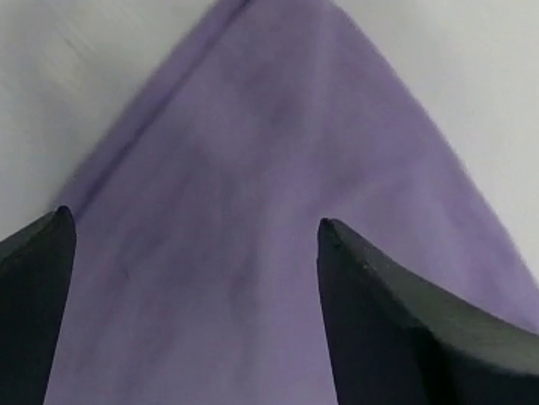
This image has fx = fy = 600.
Q: How far must the arm move sideways so the gripper is aligned with the lavender cloth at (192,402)? (in millimeters)
A: 5 millimeters left
